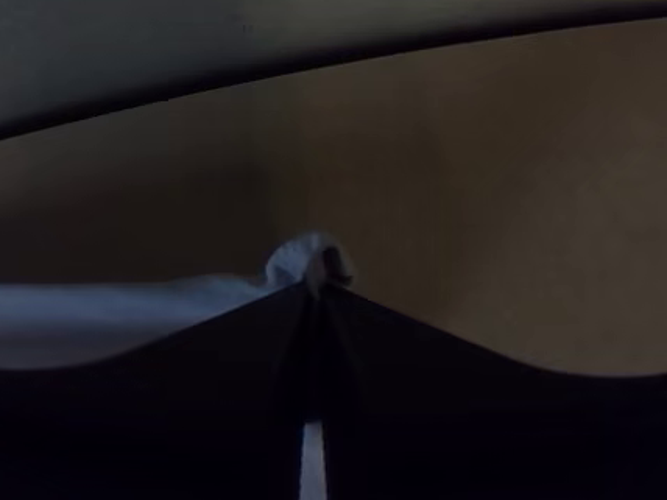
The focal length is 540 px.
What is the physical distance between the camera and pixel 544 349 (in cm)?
17.0

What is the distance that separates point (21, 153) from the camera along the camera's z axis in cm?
18.9

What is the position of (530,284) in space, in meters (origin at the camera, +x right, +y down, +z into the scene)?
(0.066, 0.013, 0.174)

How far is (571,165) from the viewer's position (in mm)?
180

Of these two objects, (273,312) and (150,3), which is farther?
(150,3)

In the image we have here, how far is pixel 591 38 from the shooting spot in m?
0.190

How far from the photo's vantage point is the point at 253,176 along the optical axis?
0.604 ft

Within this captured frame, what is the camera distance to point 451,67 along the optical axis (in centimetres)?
18.9

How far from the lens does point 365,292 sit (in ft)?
0.575

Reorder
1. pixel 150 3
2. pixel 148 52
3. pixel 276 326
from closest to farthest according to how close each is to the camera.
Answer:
pixel 276 326 < pixel 150 3 < pixel 148 52

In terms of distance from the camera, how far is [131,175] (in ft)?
0.609

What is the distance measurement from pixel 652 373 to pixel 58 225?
0.736 ft

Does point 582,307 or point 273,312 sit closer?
point 273,312

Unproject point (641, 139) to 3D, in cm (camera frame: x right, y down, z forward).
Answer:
(12.0, -3.8, 18.1)

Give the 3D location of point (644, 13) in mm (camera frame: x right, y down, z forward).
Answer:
(145, -102, 198)

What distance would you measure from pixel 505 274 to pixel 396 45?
0.329 feet

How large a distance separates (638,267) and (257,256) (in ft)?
0.445

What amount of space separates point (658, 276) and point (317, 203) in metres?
0.128

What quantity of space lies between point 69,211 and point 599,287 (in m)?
0.194

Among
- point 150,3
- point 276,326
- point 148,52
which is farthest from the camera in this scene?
point 148,52

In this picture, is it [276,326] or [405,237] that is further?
[405,237]

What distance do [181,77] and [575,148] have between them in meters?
0.156

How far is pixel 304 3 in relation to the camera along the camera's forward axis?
0.173 metres
